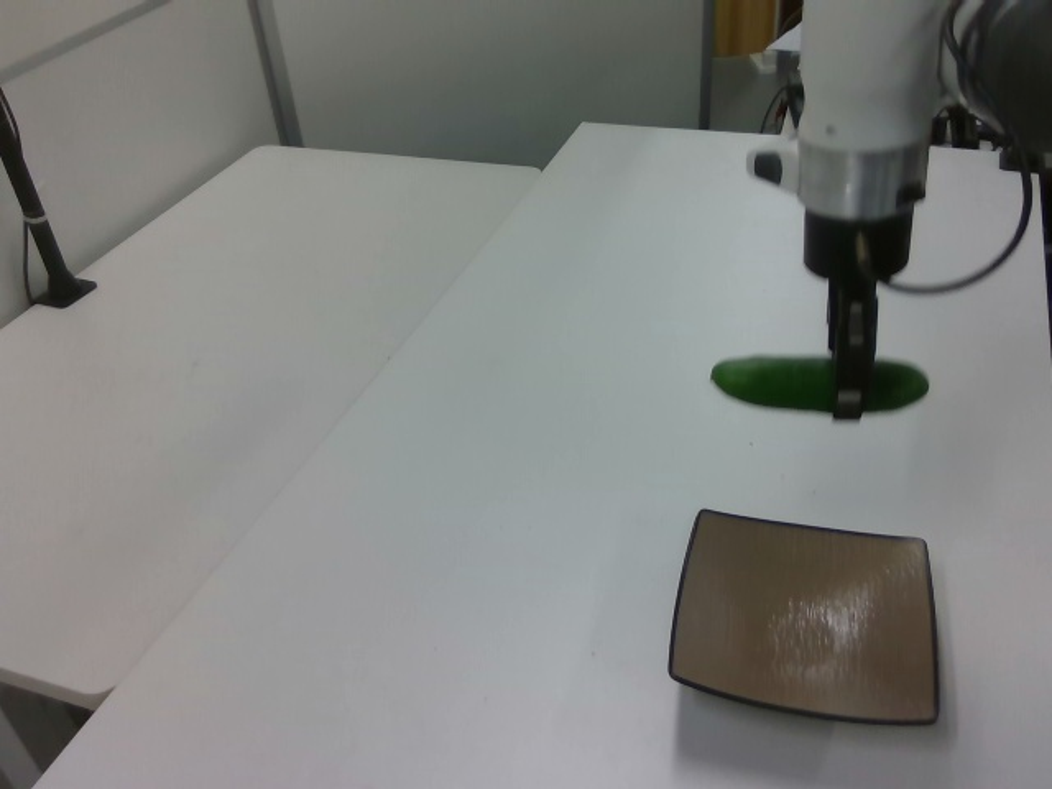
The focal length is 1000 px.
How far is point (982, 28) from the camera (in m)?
0.615
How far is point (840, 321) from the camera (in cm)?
74.5
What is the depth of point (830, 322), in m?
0.763
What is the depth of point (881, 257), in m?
0.713
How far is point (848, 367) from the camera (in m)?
0.739
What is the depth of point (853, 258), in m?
0.715
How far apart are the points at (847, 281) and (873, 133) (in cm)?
11.3
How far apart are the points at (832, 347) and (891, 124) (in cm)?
18.1
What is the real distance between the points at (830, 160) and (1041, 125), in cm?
13.0
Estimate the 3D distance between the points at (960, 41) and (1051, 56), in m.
0.075
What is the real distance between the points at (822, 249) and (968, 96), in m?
0.138
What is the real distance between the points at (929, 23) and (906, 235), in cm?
15.1
